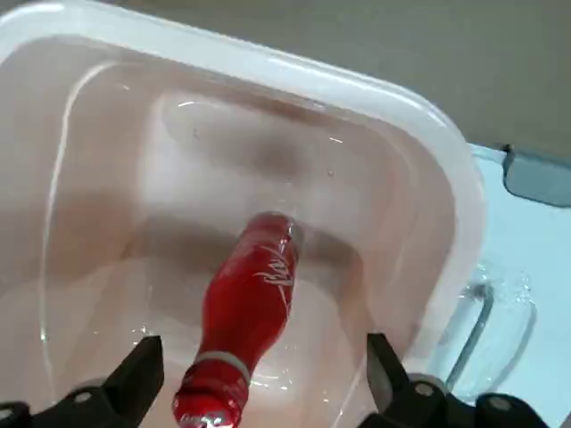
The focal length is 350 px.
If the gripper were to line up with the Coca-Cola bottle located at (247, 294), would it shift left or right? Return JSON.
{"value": "left"}
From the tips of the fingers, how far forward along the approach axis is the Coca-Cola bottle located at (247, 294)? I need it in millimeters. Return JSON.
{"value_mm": 34}
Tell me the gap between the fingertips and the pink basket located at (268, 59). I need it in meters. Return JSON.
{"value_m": 0.117}
